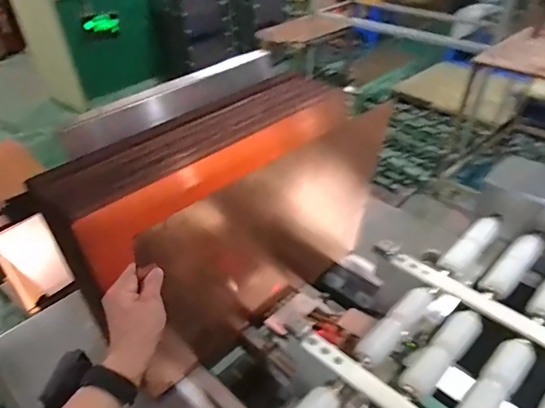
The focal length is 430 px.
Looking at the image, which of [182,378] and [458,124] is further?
[458,124]

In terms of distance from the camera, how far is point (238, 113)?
89.1 centimetres

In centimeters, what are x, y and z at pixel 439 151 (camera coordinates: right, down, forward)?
(102.4, -31.3, 274.2)

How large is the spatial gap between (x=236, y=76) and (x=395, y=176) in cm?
170.5

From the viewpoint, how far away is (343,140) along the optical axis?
79.0 cm

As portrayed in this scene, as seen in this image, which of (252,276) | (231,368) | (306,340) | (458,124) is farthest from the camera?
(458,124)

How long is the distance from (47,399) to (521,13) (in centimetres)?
271.9

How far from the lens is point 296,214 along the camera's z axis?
0.853 m

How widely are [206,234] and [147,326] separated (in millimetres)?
195

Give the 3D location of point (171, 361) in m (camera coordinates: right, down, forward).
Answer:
(-0.189, 0.294, 0.757)

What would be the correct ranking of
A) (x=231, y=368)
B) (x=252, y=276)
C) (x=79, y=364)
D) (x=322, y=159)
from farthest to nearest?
(x=231, y=368) > (x=252, y=276) > (x=322, y=159) > (x=79, y=364)

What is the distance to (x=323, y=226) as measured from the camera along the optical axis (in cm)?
96.3

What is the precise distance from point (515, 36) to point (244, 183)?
236.4 cm

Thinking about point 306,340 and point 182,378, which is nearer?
point 306,340

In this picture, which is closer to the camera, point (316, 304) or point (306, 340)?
point (306, 340)

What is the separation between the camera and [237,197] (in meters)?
0.673

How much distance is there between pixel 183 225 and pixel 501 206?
29.28 inches

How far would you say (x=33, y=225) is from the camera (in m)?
1.808

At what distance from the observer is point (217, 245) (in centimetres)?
70.2

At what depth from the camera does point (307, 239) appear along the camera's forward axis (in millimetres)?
938

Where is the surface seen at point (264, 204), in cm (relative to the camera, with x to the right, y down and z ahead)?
(-1.6, 0.3, 74.6)

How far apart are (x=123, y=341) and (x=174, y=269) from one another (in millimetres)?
154

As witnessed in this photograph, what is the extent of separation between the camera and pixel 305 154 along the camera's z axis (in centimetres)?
74.5
